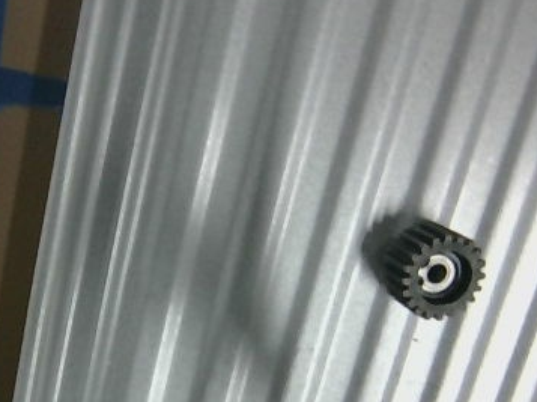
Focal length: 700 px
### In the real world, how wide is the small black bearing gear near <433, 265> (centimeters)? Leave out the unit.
2.3

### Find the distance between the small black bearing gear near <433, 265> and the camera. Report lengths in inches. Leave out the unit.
6.5

